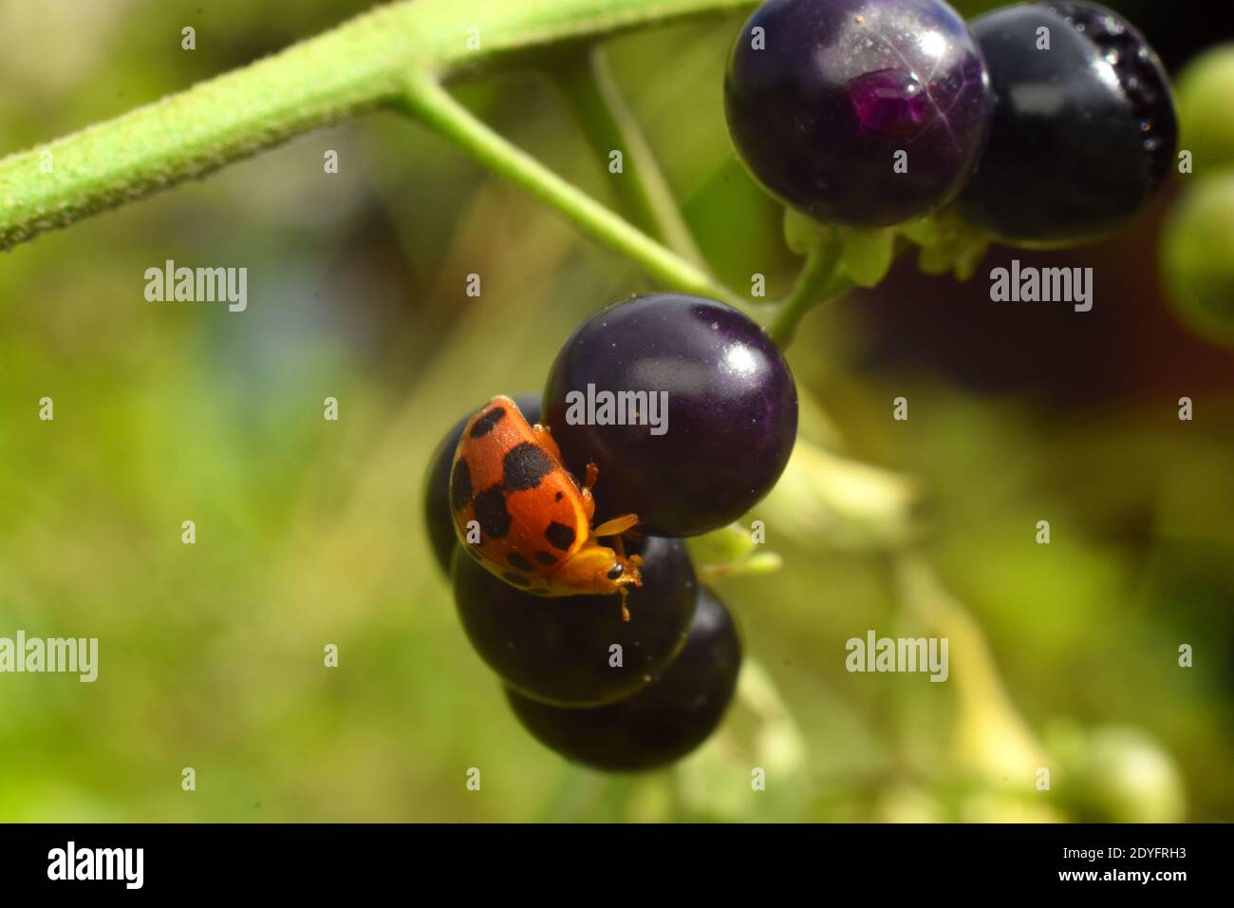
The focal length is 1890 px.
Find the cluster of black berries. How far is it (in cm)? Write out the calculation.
Location: (669, 498)
Endpoints: (572, 757), (699, 298)
Size in the image = √((699 − 572)² + (757 − 298)²) = 476 px
True size ≈ 1.5 cm
Distance = focal length × true size ÷ size in the image = 1890 × 1.5 ÷ 476 = 6.0 cm
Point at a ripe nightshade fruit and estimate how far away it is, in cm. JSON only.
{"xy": [687, 419], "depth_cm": 5.7}
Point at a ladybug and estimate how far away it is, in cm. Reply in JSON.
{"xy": [534, 510], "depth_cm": 5.8}
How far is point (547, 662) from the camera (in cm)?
6.2
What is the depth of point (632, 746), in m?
0.067
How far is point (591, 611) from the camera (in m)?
0.062
